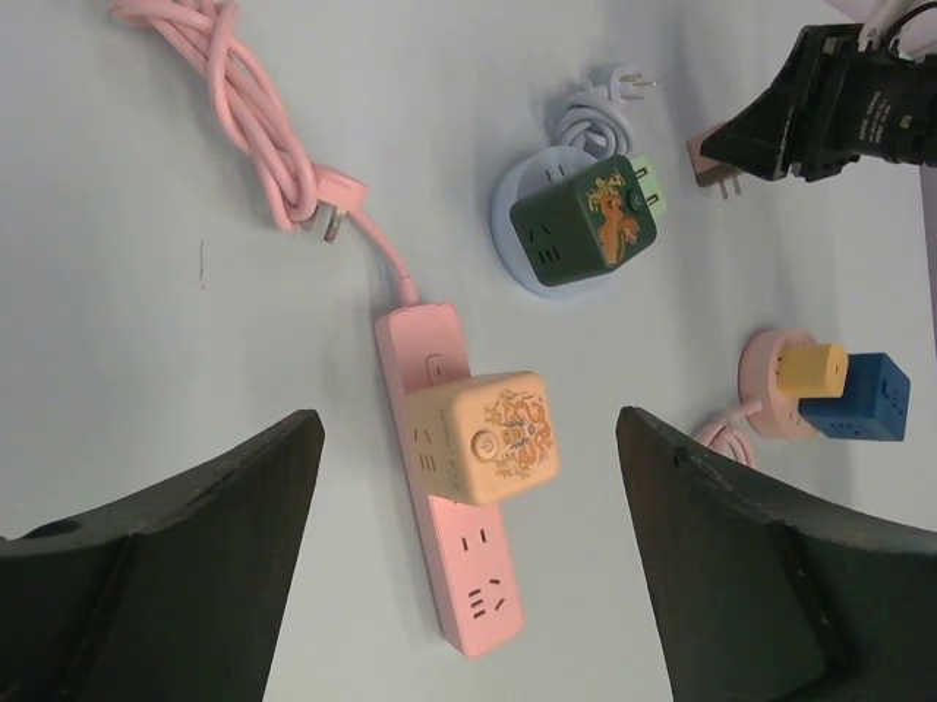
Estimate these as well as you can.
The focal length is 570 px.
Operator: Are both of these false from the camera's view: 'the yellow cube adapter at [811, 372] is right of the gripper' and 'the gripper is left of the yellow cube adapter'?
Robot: no
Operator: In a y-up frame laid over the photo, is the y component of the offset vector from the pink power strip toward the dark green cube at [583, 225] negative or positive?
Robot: positive
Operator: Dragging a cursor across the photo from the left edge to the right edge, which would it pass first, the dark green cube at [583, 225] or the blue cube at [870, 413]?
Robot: the dark green cube
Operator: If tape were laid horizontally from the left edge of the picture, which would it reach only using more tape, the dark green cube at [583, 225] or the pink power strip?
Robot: the dark green cube
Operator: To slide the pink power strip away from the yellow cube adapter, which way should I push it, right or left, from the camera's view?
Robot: left
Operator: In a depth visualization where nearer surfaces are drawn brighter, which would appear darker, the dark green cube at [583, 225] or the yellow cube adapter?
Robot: the yellow cube adapter
